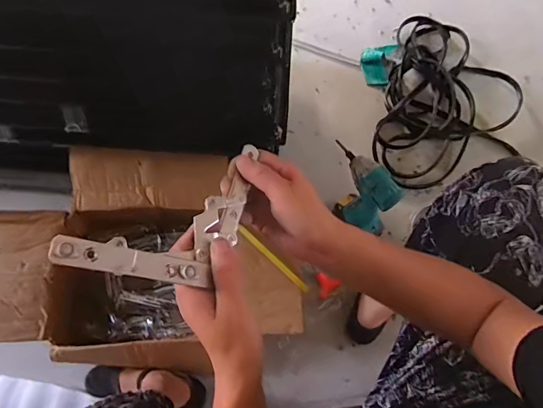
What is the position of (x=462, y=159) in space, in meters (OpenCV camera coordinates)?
(0.535, -0.125, 1.137)

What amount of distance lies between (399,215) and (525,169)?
19.37 inches

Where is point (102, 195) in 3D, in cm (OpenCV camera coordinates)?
(-37.0, -1.8, 88.9)

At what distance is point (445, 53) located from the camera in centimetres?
130.9

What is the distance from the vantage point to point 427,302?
42.1 centimetres

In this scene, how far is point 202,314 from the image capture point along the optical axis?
0.33 meters

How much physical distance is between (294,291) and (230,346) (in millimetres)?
508

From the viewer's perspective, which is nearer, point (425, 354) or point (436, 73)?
point (425, 354)

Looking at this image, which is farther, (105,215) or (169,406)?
(105,215)

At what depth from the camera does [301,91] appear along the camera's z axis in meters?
1.24

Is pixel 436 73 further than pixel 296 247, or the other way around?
pixel 436 73

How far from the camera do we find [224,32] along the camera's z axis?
60.4 centimetres

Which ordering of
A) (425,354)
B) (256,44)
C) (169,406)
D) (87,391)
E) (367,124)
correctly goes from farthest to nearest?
1. (367,124)
2. (87,391)
3. (169,406)
4. (256,44)
5. (425,354)

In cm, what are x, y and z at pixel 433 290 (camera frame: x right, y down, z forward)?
(16.6, 8.9, 41.6)

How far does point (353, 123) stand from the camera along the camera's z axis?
119.7cm

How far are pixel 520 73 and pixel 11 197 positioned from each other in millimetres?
1570

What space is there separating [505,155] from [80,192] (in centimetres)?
110.8

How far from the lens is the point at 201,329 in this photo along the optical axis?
329 mm

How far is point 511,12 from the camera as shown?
4.677ft

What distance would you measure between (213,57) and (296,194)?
1.134 feet

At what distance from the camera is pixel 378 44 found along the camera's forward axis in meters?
1.35

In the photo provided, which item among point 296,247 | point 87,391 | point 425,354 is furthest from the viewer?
point 87,391

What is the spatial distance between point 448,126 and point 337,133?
1.045 feet
